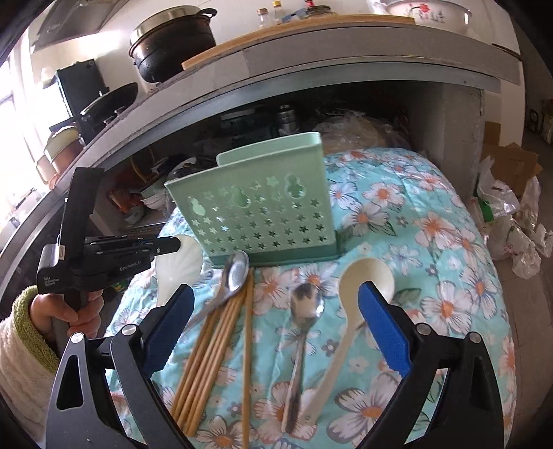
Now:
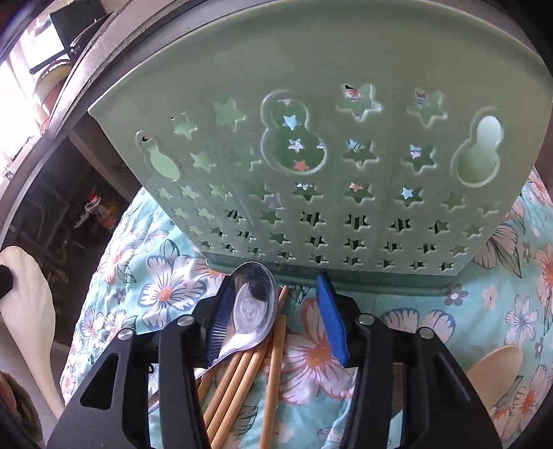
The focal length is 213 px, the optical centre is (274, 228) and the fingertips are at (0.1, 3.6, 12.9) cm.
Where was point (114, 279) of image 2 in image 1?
[150, 284]
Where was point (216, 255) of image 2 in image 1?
[216, 257]
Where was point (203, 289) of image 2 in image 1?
[210, 276]
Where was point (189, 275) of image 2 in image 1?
[203, 270]
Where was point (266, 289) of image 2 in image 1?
[242, 264]
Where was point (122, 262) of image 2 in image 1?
[155, 273]
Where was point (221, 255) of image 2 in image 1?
[219, 256]
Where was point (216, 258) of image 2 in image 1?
[217, 259]
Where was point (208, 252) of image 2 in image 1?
[213, 256]
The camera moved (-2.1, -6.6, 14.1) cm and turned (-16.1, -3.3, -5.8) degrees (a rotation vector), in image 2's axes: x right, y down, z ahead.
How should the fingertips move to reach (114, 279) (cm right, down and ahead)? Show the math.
Match in image 1: (150, 284)
Lens distortion: noticeable, but triangulation still works here
Corrected for the turn = (150, 284) rotated by (16.1, 3.3, 5.8) degrees = (167, 211)
Disparity in y = 211 - 279 = -68 px
Pixels from centre = 211 - 228 = -17 px
Depth = (focal length * move down - pixels from centre * move ahead) / disparity = (213 * (-6.6) - (-17) * 14.1) / (-68) = (-1405.8 - (-239.7)) / (-68) = -1166.1 / (-68) = 17.1 cm
Right of the camera: about -16.6 cm
Down from the camera: about 5.4 cm
From the fingertips = (right, down, depth) - fingertips = (-16.6, 5.4, 17.1) - (0.1, 3.6, 12.9) = (-16.7, 1.8, 4.2) cm
Between the fingers? no
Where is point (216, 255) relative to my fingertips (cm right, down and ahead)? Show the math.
Match in image 1: (216, 257)
Lens distortion: small
Corrected for the turn = (216, 257) rotated by (16.1, 3.3, 5.8) degrees = (229, 191)
Disparity in y = 191 - 255 = -64 px
Pixels from centre = 191 - 228 = -37 px
Depth = (focal length * move down - pixels from centre * move ahead) / disparity = (213 * (-6.6) - (-37) * 14.1) / (-64) = (-1405.8 - (-521.7)) / (-64) = -884.1 / (-64) = 13.8 cm
Right of the camera: about -3.9 cm
Down from the camera: about 1.9 cm
From the fingertips = (right, down, depth) - fingertips = (-3.9, 1.9, 13.8) - (0.1, 3.6, 12.9) = (-4.0, -1.7, 0.9) cm
Between the fingers? maybe
